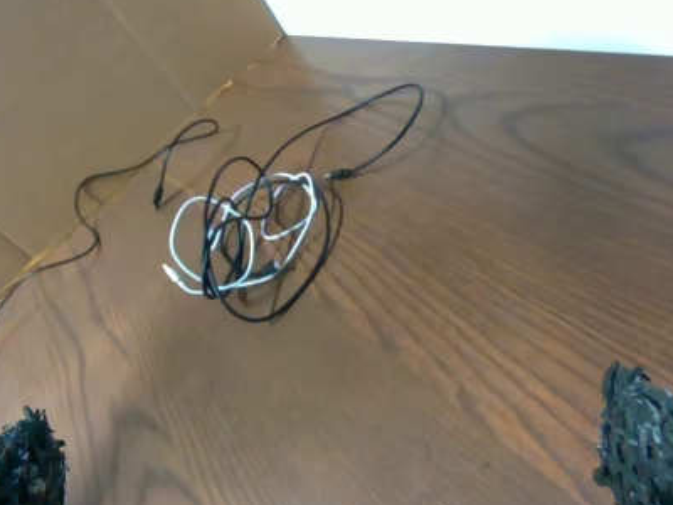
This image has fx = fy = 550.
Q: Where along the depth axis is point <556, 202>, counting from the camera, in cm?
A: 43.5 cm
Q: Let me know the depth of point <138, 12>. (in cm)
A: 86.6 cm
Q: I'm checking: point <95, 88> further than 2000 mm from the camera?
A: no
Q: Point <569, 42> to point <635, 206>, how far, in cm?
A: 22.7 cm
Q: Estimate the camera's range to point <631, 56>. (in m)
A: 0.499 m
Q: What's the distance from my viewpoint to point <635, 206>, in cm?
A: 39.8 cm
